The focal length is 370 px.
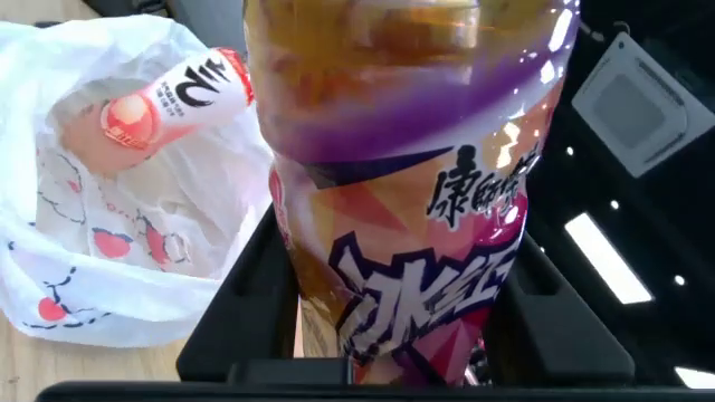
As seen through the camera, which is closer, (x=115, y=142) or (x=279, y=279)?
(x=279, y=279)

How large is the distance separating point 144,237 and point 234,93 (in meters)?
0.169

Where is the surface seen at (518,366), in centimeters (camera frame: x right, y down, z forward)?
(3.3, 3.4, 7.3)

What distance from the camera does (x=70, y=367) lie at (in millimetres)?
218

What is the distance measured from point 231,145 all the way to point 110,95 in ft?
0.418

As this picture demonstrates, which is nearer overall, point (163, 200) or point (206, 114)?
point (206, 114)

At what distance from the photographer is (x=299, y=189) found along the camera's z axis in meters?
0.071

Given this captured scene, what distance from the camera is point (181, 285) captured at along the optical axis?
0.218 metres

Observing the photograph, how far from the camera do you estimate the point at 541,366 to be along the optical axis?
0.065 m

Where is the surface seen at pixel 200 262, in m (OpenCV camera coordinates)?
(-0.178, 0.073, 0.426)

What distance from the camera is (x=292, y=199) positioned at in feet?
0.242

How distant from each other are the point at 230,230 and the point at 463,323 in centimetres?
39.4

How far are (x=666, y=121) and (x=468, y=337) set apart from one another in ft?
10.086

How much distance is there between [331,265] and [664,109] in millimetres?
3082

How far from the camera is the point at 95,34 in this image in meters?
0.273

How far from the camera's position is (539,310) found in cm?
7.5

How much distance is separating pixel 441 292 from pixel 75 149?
0.358 metres

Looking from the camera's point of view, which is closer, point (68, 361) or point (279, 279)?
point (279, 279)

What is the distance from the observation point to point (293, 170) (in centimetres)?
7.0

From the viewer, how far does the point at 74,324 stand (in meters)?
0.205

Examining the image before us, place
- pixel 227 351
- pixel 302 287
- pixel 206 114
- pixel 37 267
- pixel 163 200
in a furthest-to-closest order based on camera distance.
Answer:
1. pixel 163 200
2. pixel 206 114
3. pixel 37 267
4. pixel 302 287
5. pixel 227 351

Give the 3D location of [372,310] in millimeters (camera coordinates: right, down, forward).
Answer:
(4, 23, 78)

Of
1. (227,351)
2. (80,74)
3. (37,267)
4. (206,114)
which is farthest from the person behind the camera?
(206,114)
